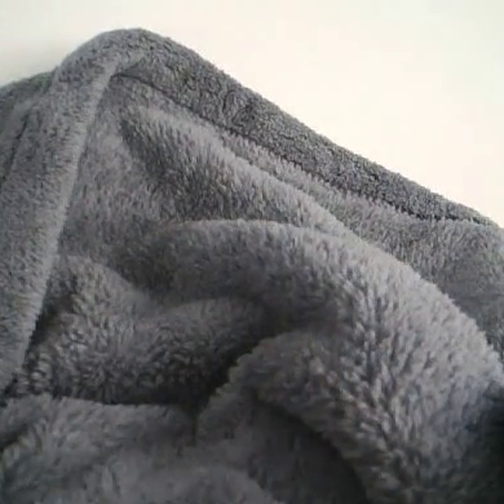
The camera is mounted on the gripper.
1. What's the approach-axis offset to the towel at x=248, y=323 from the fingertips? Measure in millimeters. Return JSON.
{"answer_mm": 40}
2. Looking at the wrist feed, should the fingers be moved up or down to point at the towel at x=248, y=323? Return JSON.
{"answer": "up"}
